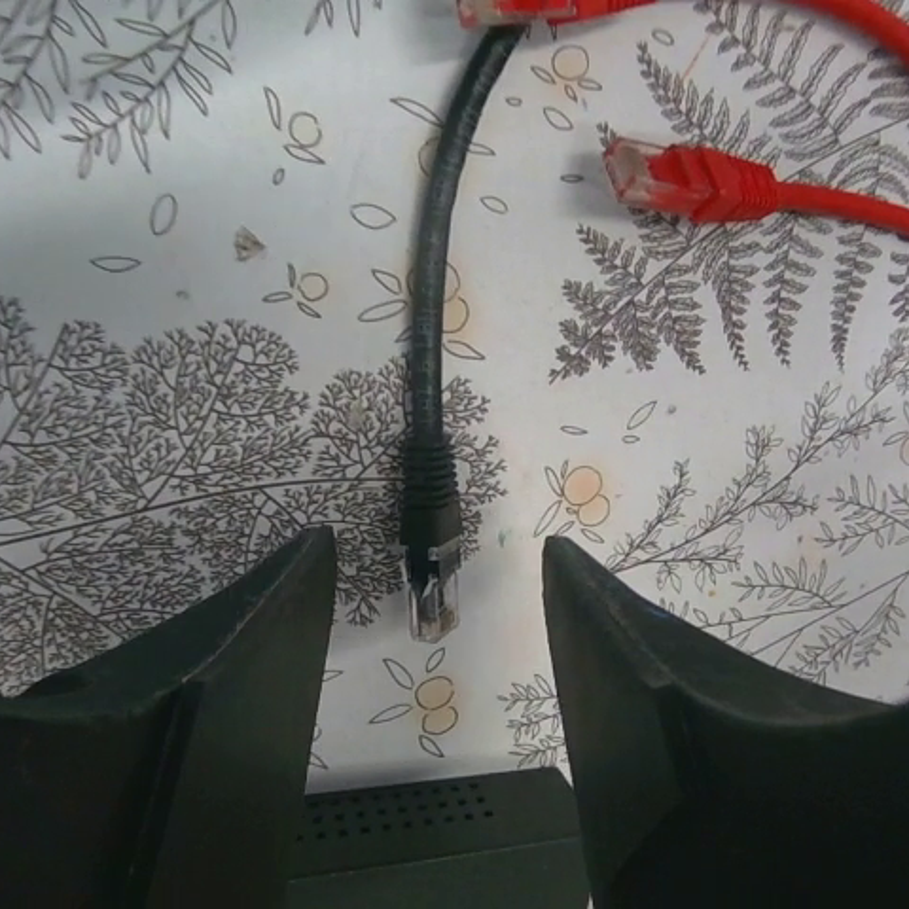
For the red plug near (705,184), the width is 15 millimeters.
